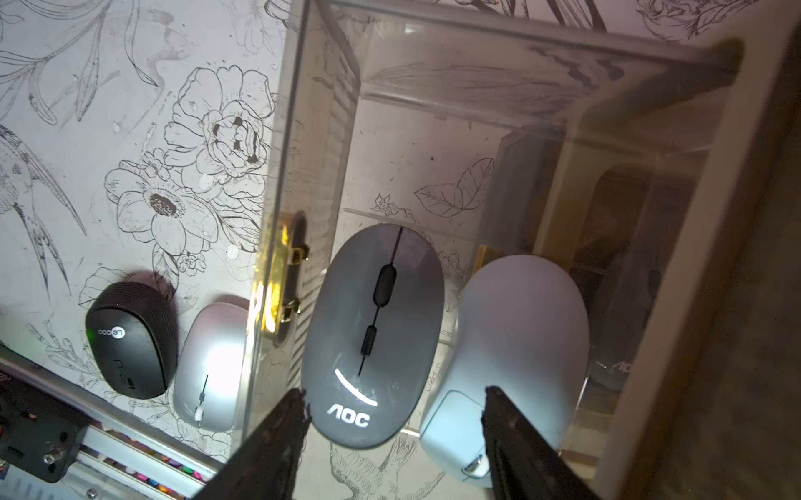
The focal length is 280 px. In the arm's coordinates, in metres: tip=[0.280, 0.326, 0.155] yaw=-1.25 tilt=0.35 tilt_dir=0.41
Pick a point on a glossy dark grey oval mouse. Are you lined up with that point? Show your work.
Glossy dark grey oval mouse: at (376, 318)
Spot straight below the gripper: (397, 361)
Gap right in the image ~ -0.009 m
Gap up in the image ~ 0.017 m
Image right, in the arm's axes = (cos(yaw), sin(yaw)) = (cos(-1.25), sin(-1.25)) = (0.315, -0.949)
Image up, in the arm's axes = (-sin(yaw), cos(yaw)) = (0.949, 0.315)
Move = gap right * image right + gap up * image up = -0.009 * (0.315, -0.949) + 0.017 * (0.949, 0.315) = (0.013, 0.014) m
New position = tip + move = (0.280, 0.326) + (0.013, 0.014) = (0.293, 0.340) m
Length of the move = sqrt(0.013**2 + 0.014**2) = 0.019 m
Lined up (within 0.02 m)? 0.019 < 0.02, so yes
